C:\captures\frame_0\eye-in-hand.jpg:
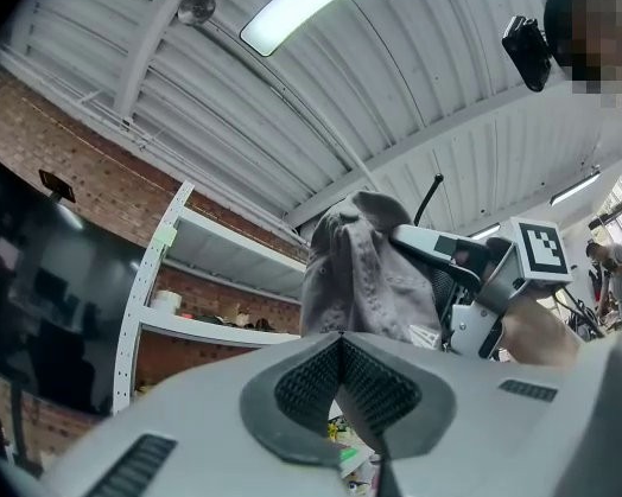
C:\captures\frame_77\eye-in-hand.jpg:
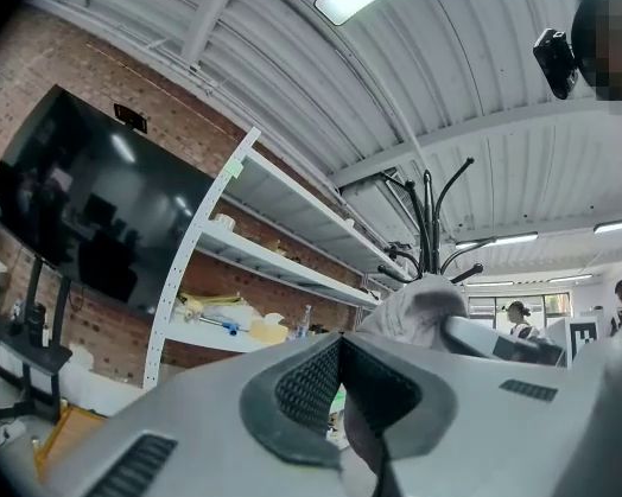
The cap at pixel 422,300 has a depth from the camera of 0.15 m.
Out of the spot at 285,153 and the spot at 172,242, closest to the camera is the spot at 172,242.
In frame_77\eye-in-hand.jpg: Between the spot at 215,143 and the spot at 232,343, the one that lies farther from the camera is the spot at 215,143.
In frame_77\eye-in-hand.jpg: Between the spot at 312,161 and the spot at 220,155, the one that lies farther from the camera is the spot at 312,161.
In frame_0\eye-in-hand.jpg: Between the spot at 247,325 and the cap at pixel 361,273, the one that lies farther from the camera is the spot at 247,325.
